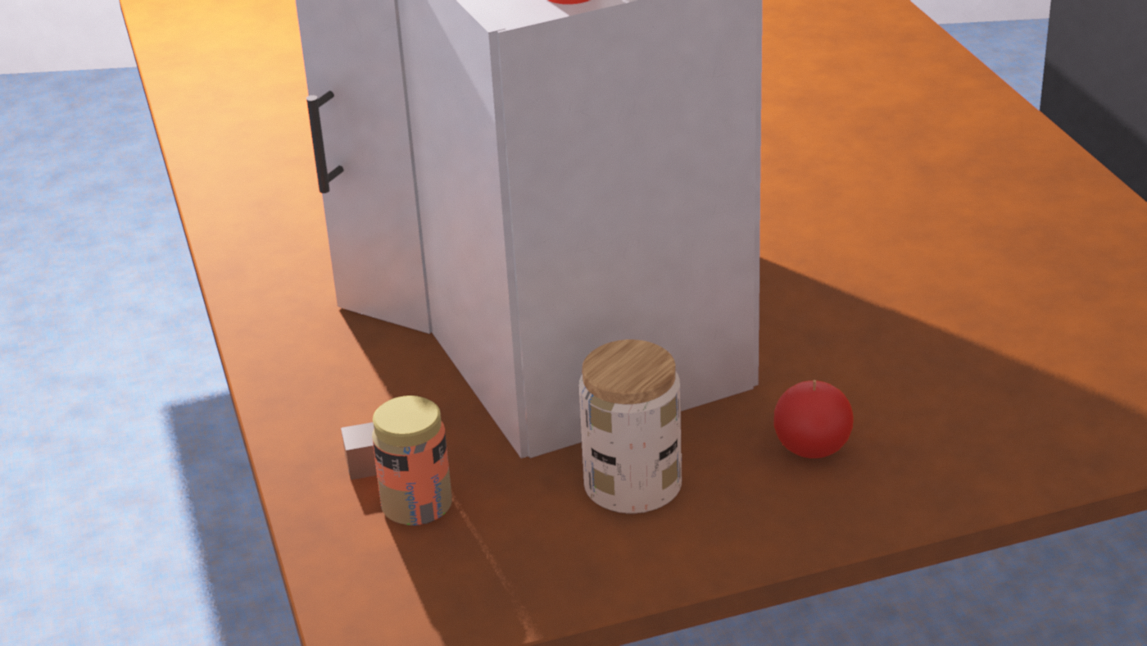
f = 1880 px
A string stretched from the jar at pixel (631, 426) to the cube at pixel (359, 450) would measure 0.3 m.
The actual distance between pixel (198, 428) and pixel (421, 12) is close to 1.7 m.
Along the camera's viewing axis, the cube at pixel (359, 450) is 1.7 m out.
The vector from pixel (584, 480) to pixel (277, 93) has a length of 0.9 m.
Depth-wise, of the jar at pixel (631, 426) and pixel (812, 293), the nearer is the jar at pixel (631, 426).
